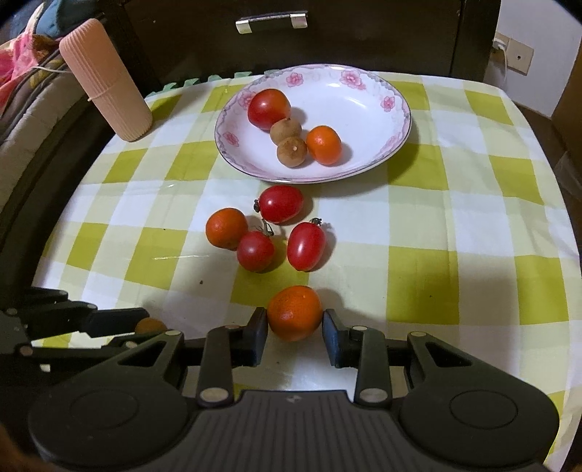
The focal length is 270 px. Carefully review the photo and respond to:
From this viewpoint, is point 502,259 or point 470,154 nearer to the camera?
point 502,259

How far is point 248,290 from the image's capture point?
0.645 ft

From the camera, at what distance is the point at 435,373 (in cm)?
6.1

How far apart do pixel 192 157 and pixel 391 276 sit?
0.230m

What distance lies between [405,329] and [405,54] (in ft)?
1.031

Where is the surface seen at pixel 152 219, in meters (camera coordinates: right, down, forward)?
(-0.136, -0.032, 0.239)

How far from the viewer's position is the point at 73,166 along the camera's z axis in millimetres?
286

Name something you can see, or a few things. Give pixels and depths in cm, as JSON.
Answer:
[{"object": "orange", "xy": [227, 228], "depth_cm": 19.4}, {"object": "white flowered plate", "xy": [367, 97], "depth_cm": 24.4}, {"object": "metal handle", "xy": [271, 21], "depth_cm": 23.5}, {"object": "pink ribbed tube", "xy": [107, 80], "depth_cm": 21.0}]

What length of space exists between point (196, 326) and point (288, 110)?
0.669 feet

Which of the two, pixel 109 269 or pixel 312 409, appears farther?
pixel 109 269

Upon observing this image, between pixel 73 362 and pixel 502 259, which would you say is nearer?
pixel 73 362

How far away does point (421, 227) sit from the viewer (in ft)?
0.633

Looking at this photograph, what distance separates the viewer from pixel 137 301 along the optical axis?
0.204 meters

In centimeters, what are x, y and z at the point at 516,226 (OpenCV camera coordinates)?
(19.1, -2.2, 17.2)

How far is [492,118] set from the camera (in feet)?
0.721

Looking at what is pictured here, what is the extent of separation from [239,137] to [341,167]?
0.342 feet

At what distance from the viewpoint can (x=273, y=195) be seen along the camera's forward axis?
0.198 m

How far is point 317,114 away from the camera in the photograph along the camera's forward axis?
0.253m
